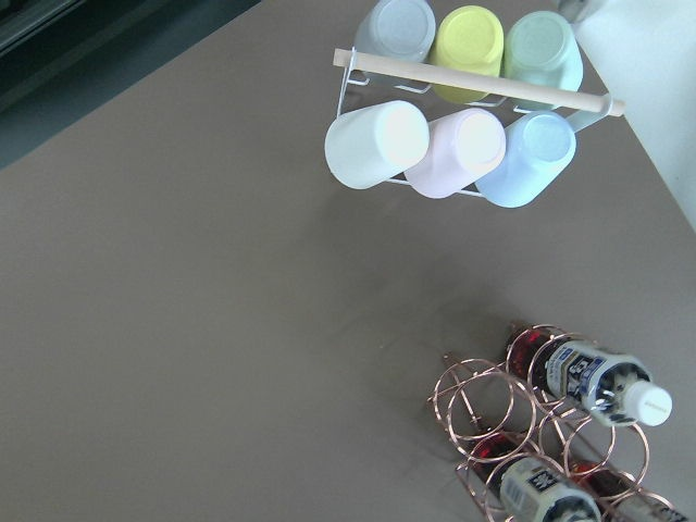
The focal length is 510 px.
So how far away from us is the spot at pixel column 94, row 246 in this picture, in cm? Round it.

58 cm

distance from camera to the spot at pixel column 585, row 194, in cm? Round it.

61 cm

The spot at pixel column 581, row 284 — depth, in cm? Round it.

61 cm

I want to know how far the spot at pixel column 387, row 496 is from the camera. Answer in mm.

616 mm

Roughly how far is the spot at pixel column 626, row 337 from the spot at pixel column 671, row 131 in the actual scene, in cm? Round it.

26 cm

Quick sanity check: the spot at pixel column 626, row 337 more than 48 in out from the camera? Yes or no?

no

